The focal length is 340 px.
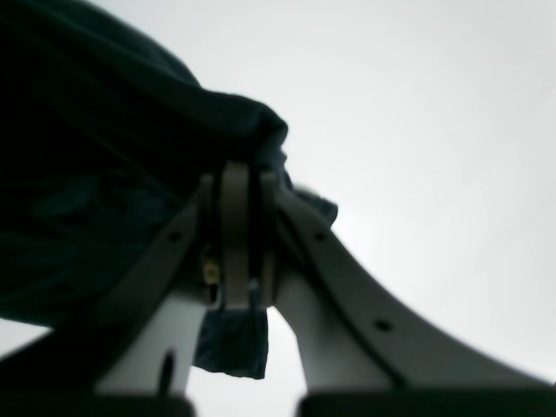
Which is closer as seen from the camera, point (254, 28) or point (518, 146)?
point (254, 28)

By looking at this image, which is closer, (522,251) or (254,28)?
(254,28)

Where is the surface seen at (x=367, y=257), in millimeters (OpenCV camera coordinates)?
(74, 41, 298)

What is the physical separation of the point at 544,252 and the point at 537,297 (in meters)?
0.046

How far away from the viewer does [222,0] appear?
9.13 inches

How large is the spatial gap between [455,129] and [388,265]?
0.436 feet

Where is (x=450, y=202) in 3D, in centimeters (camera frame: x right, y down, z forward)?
(15.2, -0.5, 31.9)

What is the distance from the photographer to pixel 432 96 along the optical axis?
299 millimetres

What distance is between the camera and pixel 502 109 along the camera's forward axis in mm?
326

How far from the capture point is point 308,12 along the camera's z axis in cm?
25.4

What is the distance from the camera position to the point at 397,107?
0.289 m

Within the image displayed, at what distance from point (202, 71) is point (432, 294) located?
275 mm

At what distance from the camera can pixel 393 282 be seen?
310 mm

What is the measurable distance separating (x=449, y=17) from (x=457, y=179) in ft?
0.448

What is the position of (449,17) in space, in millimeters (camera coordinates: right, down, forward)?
(142, -160, 296)

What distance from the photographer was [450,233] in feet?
1.062

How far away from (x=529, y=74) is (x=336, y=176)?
8.47 inches

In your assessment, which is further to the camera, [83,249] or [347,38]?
[347,38]

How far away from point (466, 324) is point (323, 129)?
0.780 ft

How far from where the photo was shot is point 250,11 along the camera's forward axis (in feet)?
0.786

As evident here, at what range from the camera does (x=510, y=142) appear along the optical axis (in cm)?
33.4
